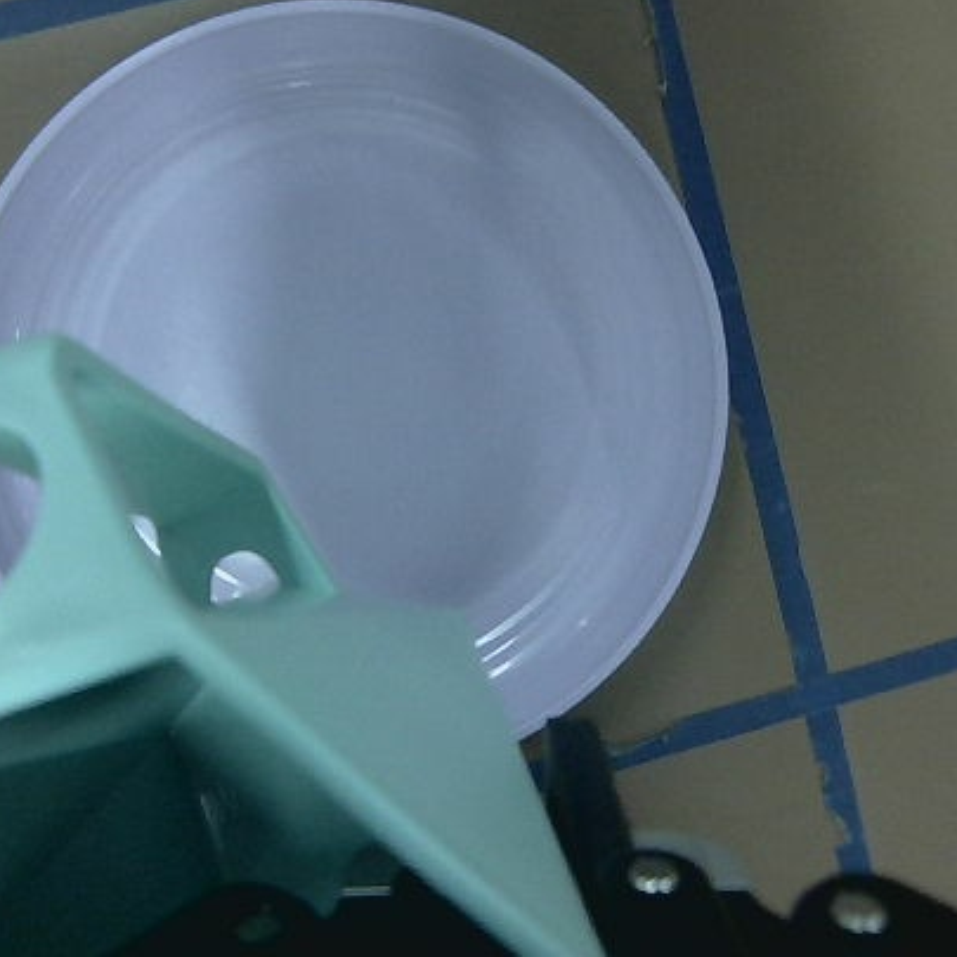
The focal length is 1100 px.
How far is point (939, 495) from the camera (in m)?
0.326
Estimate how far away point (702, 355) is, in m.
0.294
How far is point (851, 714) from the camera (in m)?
0.328
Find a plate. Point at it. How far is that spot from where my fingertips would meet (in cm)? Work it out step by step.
Where the fingertips would meet: at (519, 787), depth ~ 16.0 cm
Plate: at (350, 225), depth ~ 29.9 cm
Ahead = object depth - fingertip depth = 29.9 - 16.0 = 13.9 cm
Right of the fingertips ~ -3.5 cm
Down from the fingertips ~ -10.4 cm
Distance = sqrt(ahead**2 + right**2 + down**2) = sqrt(13.9**2 + (-3.5)**2 + (-10.4)**2) = 17.7 cm
